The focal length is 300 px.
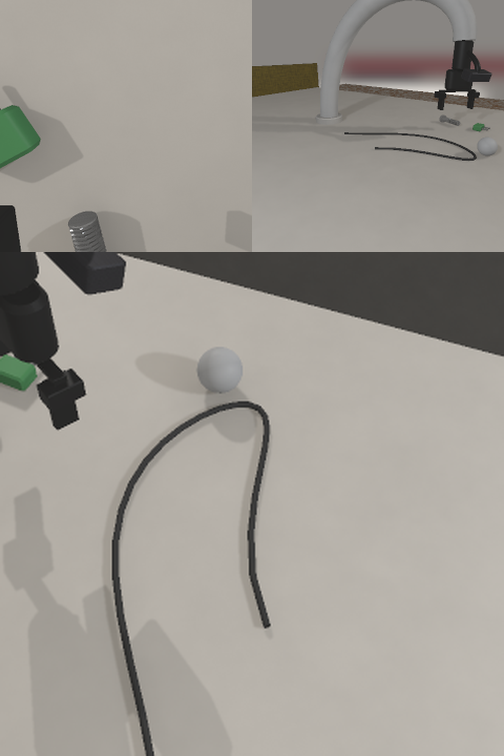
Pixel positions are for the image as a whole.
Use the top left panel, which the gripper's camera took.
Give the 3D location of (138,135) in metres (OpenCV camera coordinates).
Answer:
(0.007, 0.005, 0.162)

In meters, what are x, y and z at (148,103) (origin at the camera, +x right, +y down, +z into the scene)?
(0.012, -0.012, 0.157)

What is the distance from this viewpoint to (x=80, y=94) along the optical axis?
0.159 metres

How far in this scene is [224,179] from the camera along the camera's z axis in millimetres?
165

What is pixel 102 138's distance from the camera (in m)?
0.164

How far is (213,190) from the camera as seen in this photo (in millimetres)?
167

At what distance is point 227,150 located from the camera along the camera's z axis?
0.160 metres

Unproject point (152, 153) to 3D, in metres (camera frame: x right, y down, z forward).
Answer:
(0.015, 0.015, 0.164)

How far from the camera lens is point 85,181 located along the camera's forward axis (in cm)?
17.1

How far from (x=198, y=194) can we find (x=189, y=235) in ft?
0.090

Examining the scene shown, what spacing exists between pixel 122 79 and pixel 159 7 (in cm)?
3.9

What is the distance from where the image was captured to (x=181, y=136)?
16.0 centimetres

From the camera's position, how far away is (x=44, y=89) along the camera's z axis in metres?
0.160

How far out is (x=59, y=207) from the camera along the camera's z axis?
0.177 metres
